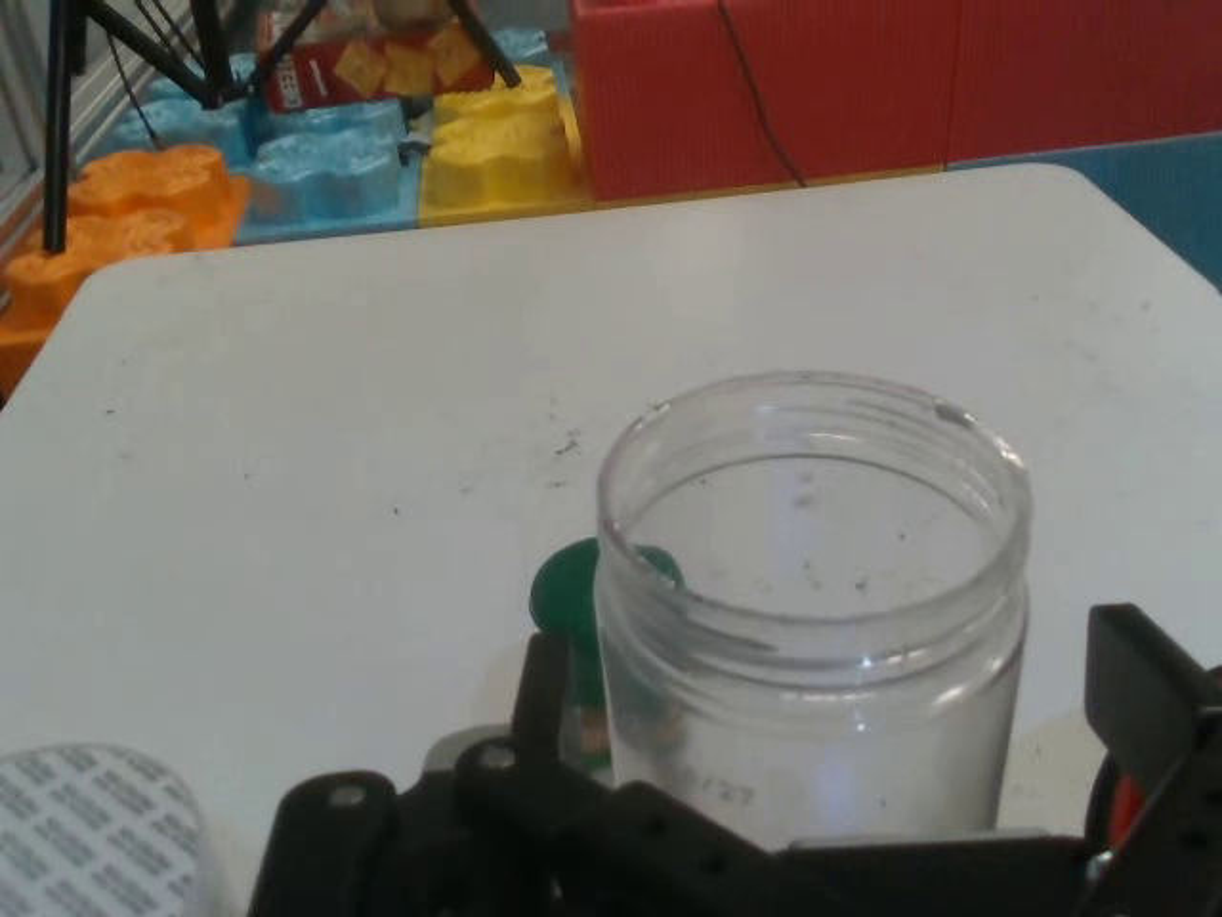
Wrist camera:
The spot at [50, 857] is 11.6 centimeters above the table.
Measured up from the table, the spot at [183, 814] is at 11.6 centimeters.
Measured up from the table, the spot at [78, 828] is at 11.6 centimeters.
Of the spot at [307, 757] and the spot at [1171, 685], the spot at [1171, 685] is higher.
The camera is 27.4 centimeters above the table.
